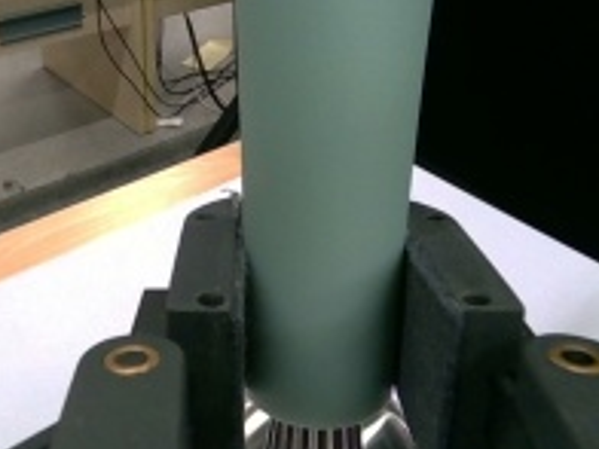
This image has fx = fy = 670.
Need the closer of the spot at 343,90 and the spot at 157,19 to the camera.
spot at 343,90
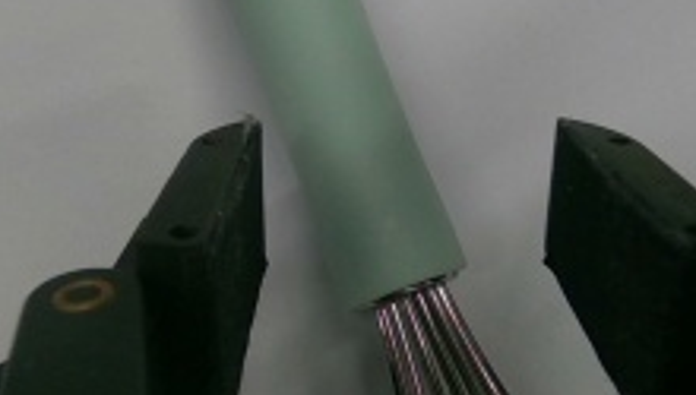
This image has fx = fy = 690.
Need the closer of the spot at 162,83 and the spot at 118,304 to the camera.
spot at 118,304
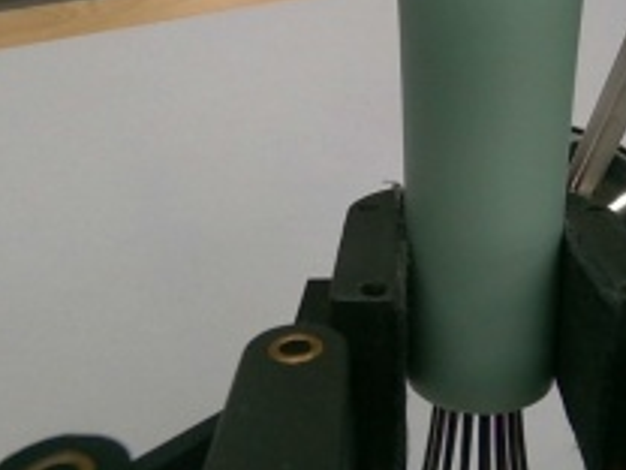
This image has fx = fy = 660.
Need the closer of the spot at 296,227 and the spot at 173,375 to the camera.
spot at 173,375
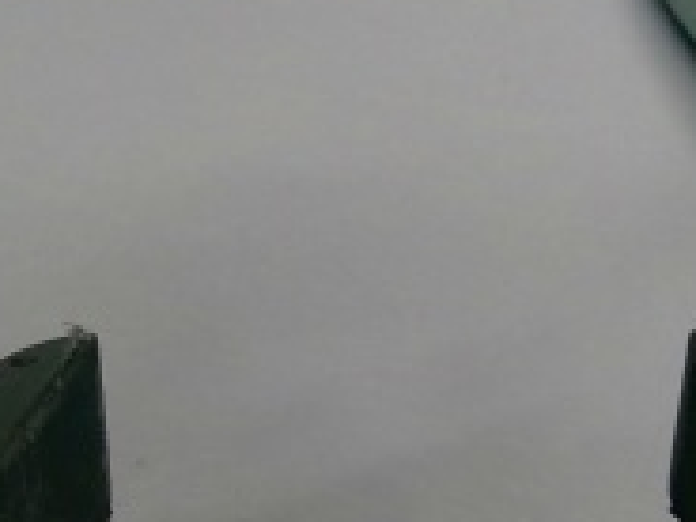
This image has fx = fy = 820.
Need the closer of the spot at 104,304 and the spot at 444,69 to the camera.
spot at 104,304
